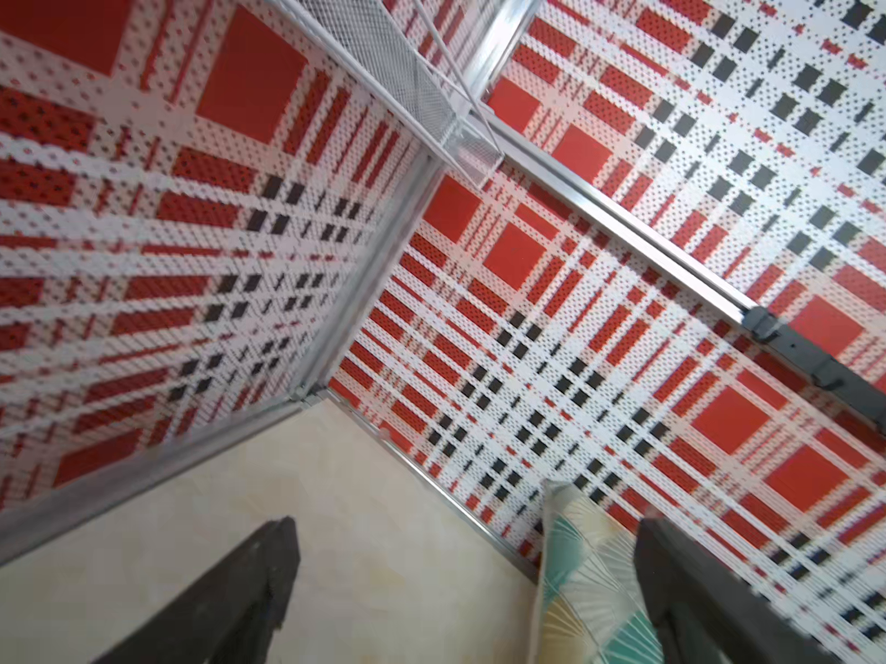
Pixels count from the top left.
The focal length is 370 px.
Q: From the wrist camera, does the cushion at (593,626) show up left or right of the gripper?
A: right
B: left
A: A
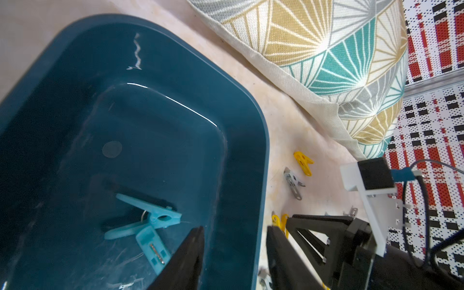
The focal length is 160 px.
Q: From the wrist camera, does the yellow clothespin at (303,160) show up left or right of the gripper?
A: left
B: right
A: B
